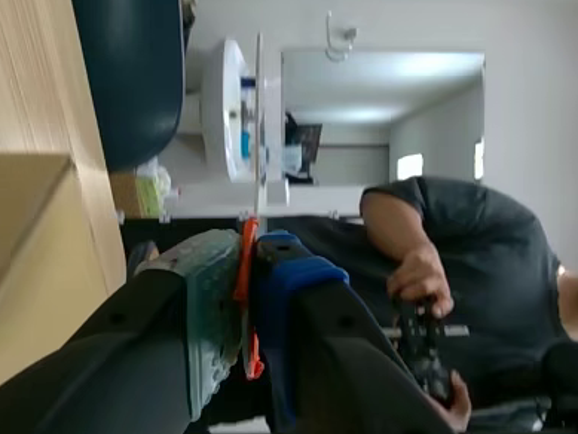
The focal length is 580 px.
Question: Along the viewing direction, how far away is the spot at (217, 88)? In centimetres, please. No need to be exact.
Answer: 227 cm or so.

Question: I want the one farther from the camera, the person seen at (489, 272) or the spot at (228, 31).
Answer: The spot at (228, 31) is deeper.

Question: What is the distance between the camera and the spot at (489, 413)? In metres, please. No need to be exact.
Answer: The spot at (489, 413) sits about 1.00 m away.

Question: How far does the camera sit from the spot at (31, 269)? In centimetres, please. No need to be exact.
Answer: Its depth is about 16 cm.

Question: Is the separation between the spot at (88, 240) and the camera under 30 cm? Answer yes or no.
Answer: yes

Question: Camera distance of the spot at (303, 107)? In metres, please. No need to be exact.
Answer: It's roughly 3.00 m from the lens.

